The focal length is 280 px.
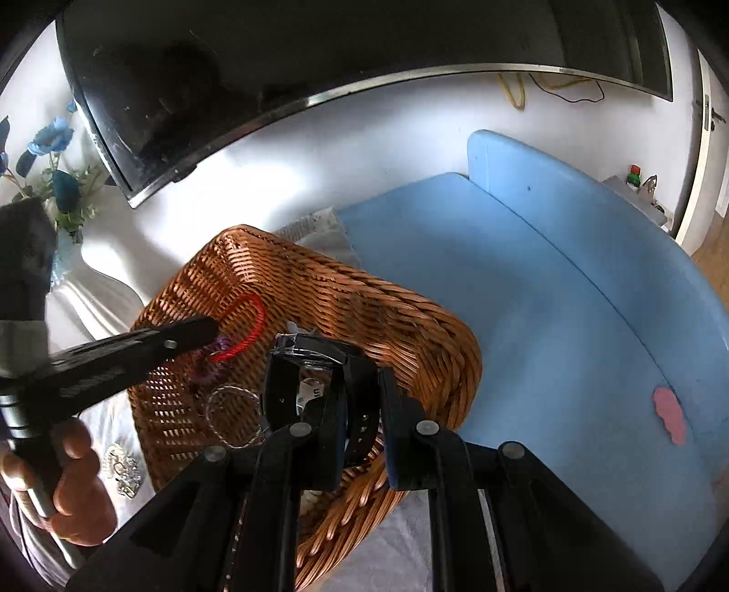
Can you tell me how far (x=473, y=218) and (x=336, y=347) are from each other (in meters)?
0.239

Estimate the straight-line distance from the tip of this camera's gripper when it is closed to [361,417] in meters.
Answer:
0.023

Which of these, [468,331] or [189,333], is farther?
[189,333]

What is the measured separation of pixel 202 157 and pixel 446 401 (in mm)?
244

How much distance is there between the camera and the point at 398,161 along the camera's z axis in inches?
13.19

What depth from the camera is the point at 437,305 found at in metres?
0.138

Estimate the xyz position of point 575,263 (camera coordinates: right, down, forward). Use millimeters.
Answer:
(196, -37, 204)

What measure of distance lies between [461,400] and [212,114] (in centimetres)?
25.2

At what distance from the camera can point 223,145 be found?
0.595 ft

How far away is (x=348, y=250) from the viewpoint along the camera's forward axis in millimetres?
286

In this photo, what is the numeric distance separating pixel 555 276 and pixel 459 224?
11.8 centimetres

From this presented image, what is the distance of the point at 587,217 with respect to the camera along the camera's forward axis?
168 mm

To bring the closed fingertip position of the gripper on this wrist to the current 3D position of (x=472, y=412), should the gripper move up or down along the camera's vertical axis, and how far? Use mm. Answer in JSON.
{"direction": "down", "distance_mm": 34}

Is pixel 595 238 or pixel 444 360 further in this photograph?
pixel 595 238

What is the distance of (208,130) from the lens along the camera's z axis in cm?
16.8

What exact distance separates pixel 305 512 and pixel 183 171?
10.60 inches

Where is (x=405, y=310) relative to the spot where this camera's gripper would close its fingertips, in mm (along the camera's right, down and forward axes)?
(21, -33, 15)

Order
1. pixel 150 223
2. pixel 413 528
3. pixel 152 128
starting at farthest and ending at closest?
pixel 150 223 > pixel 152 128 > pixel 413 528

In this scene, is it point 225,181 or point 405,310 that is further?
point 225,181

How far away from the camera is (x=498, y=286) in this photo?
0.217 meters

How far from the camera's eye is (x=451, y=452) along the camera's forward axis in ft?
0.218

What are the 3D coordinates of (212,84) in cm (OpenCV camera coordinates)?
(-11.6, -16.7, 14.2)

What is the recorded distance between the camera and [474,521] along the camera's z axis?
0.043 m

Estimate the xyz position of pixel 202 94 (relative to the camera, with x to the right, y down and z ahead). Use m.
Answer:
(-0.125, -0.162, 0.144)

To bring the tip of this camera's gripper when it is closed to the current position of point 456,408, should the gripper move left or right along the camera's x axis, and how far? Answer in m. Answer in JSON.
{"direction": "right", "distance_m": 0.036}

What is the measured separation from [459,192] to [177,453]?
39.4 centimetres

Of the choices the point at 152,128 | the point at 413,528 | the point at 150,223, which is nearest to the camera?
the point at 413,528
